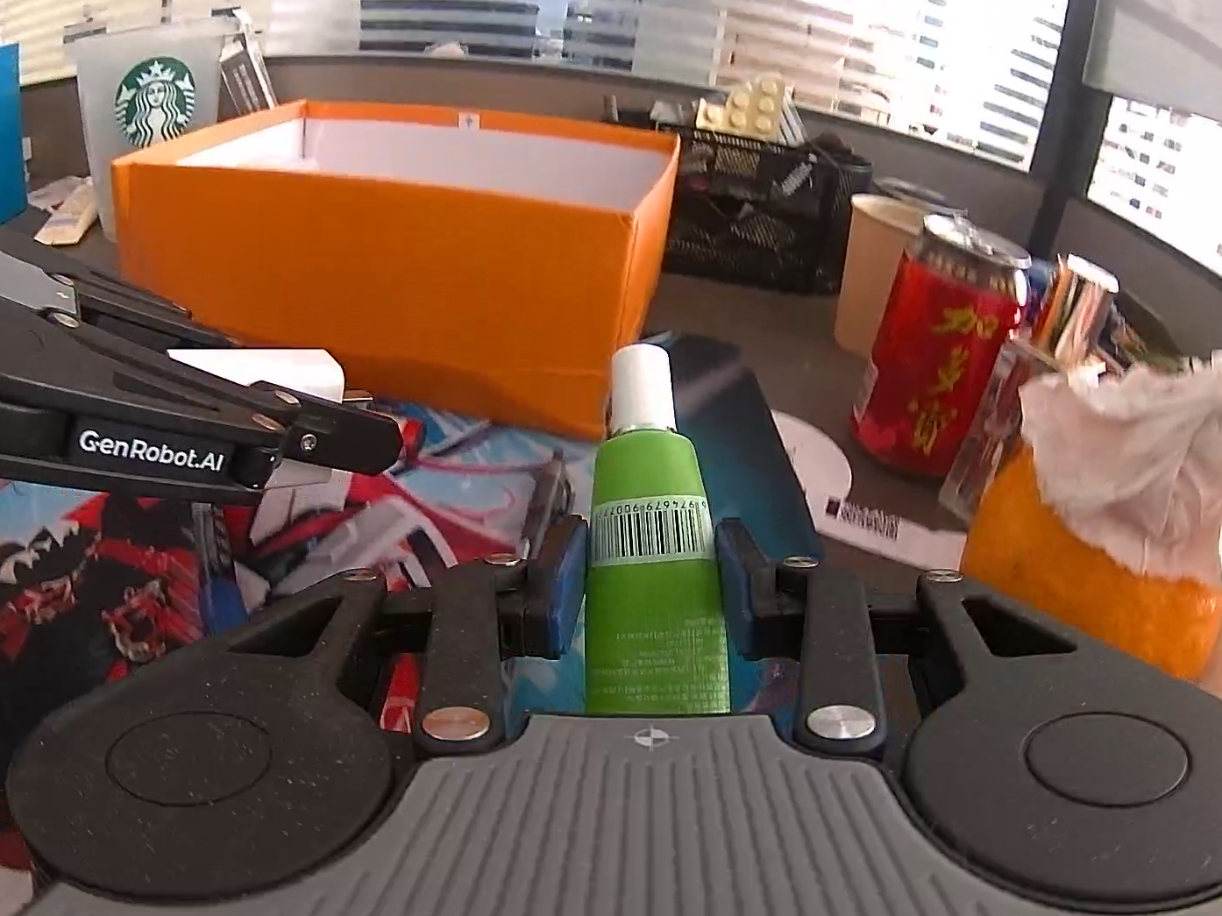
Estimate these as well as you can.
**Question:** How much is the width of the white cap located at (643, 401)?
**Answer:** about 1.5 cm

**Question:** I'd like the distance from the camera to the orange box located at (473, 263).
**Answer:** about 24.7 cm

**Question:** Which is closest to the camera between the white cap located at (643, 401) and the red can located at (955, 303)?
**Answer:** the white cap

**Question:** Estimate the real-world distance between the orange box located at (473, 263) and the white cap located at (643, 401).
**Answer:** about 11.9 cm

